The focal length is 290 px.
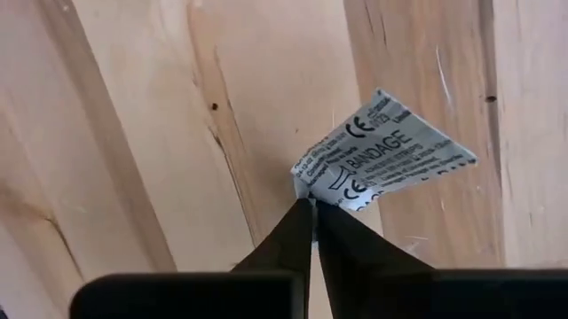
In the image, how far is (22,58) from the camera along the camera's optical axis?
0.321 ft

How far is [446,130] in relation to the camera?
9.7cm

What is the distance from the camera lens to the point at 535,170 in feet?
0.324

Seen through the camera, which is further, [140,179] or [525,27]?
[140,179]

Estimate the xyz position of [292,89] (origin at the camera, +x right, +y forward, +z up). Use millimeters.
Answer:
(1, 96, 23)

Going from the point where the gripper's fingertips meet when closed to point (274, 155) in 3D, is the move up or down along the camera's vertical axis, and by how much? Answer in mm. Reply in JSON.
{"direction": "up", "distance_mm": 20}

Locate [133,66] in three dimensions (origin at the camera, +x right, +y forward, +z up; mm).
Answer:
(-53, 97, 32)

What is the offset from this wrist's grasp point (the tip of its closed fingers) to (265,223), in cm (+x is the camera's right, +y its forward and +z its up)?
(-2.0, 0.0, -0.6)

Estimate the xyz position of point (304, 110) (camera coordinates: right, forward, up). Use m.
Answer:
(0.005, 0.097, 0.017)

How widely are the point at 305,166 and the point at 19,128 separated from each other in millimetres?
106

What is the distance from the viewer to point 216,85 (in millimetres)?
97

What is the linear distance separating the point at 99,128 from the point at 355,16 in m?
0.096

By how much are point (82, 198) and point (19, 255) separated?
0.141 feet

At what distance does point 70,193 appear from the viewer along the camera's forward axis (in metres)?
0.111

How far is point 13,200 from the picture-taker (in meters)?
0.113

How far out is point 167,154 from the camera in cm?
10.4

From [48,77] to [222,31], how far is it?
0.211ft

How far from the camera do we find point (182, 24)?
0.092 metres

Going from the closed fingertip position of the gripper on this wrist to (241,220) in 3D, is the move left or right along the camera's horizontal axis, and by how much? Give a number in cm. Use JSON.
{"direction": "left", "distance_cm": 2.9}

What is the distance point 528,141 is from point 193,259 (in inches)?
5.10

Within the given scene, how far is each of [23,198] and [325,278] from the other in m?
0.121

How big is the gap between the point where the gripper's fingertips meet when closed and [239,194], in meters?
0.030

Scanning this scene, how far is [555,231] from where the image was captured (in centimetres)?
10.5
